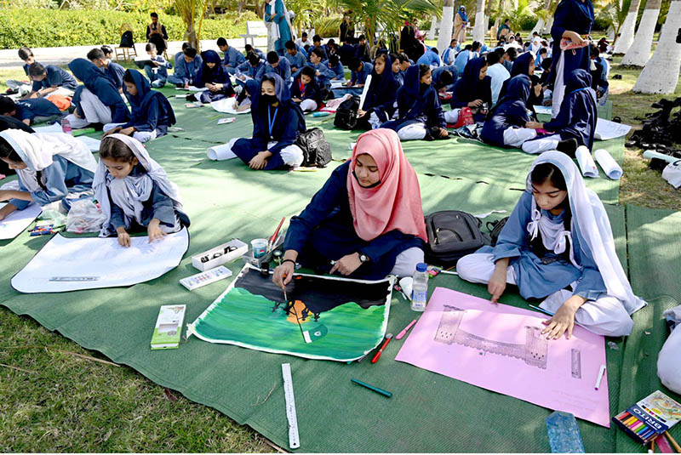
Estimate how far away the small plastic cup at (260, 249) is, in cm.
308.2
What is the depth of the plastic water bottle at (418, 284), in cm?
255.7
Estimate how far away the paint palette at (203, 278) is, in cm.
292.6
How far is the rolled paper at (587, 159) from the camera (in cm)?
468.9
